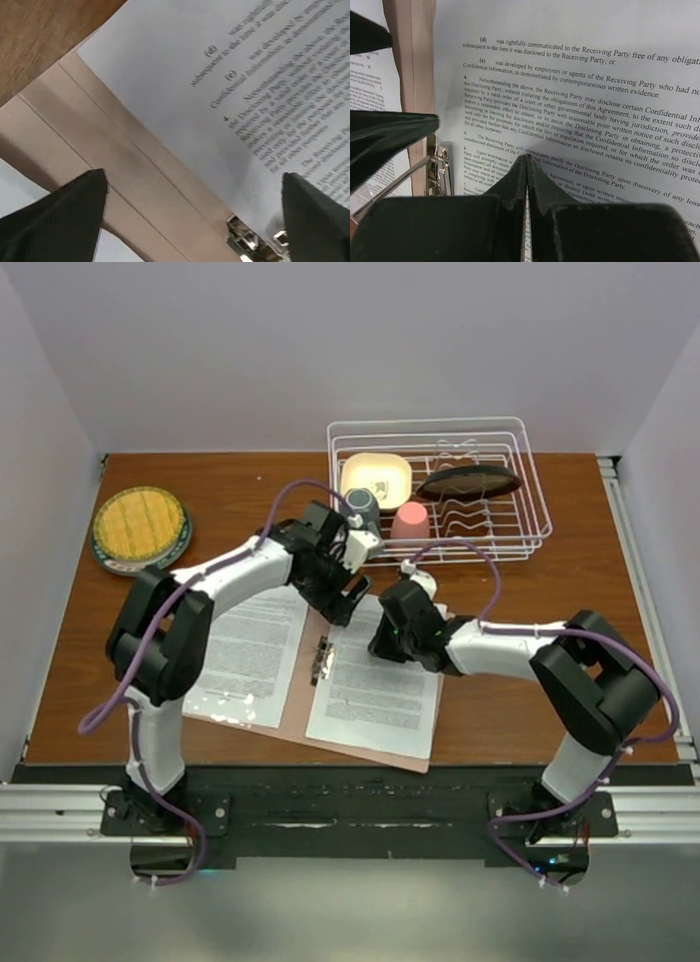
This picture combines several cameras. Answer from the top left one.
Question: If you stretched a string from the open folder seen at x=137, y=172 straight to the clip seen at x=254, y=246, how long would it be (cm)?
Answer: 6.9

Question: Estimate the real-world distance between the surface at x=27, y=244 and the surface at x=222, y=134. I need it in cm.
Answer: 9.8

Question: Report the point-to-point distance between the surface at x=266, y=10 and the surface at x=57, y=254. I need it in cm.
Answer: 11.2

Question: Give me the range from the camera to the clip seen at x=254, y=246. I need it in cm.
Answer: 19.3

Question: what is distance of the open folder seen at x=137, y=172 to the camera
I need it in cm.
Answer: 17.7

Question: Need depth of the surface at x=57, y=254 from the camera. I need it in cm.
Answer: 11.0

Question: ok so the surface at x=266, y=10 and the surface at x=313, y=235, which one is further away from the camera in this shot
Answer: surface at x=266, y=10

